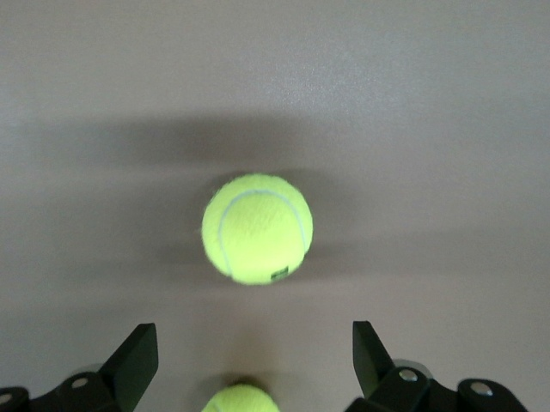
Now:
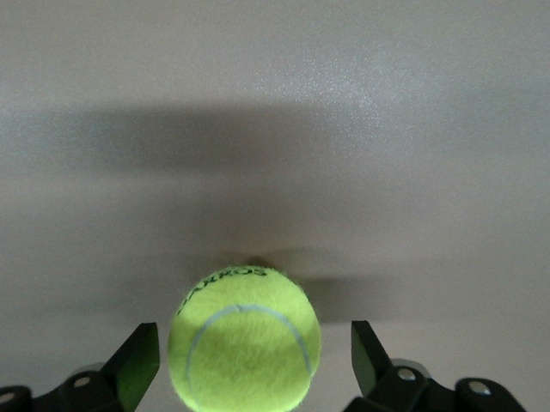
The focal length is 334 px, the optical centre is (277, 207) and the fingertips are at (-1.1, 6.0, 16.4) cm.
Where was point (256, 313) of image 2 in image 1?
[267, 195]
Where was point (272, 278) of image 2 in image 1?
[278, 178]
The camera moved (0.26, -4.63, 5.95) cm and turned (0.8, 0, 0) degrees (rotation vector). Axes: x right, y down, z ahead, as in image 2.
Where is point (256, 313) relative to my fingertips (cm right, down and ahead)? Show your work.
In image 1: (267, 195)
Lens distortion: small
Without the rotation = (267, 195) rotated by (-0.8, 0, 0) degrees = (267, 200)
Shift in y = 200 - 313 = -113 px
Pixels from centre = 200 - 207 = -7 px
Depth = (focal length * move down - pixels from centre * move ahead) / shift = (334 * (-4.63) - (-7) * 5.95) / (-113) = (-1546.42 - (-41.65)) / (-113) = -1504.77 / (-113) = 13.3 cm
Right of the camera = (x - centre x) * depth / focal length = (256 - 277) * 13.3 / 334 = -0.8 cm
Down from the camera = (y - centre y) * depth / focal length = (313 - 207) * 13.3 / 334 = 4.2 cm
Offset = (right, down, depth) - fingertips = (-0.8, 4.2, 13.3) - (-1.1, 6.0, 16.4) = (0.3, -1.8, -3.1) cm
Between the fingers? no
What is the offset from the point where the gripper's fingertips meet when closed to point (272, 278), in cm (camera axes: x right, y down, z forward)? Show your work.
In image 1: (278, 178)
Lens distortion: small
Without the rotation = (278, 178) rotated by (-0.8, 0, 0) degrees = (278, 183)
Shift in y = 183 - 278 = -95 px
Pixels from centre = 183 - 207 = -24 px
Depth = (focal length * move down - pixels from centre * move ahead) / shift = (334 * (-4.63) - (-24) * 5.95) / (-95) = (-1546.42 - (-142.8)) / (-95) = -1403.62 / (-95) = 14.8 cm
Right of the camera = (x - centre x) * depth / focal length = (272 - 277) * 14.8 / 334 = -0.2 cm
Down from the camera = (y - centre y) * depth / focal length = (278 - 207) * 14.8 / 334 = 3.1 cm
Offset = (right, down, depth) - fingertips = (-0.2, 3.1, 14.8) - (-1.1, 6.0, 16.4) = (0.9, -2.9, -1.6) cm
Between the fingers? no
